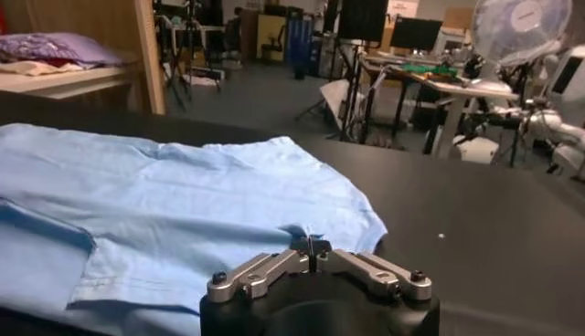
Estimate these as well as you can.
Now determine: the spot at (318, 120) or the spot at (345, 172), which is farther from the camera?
The spot at (318, 120).
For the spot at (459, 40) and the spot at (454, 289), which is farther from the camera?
The spot at (459, 40).
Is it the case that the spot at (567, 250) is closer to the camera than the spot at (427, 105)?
Yes.
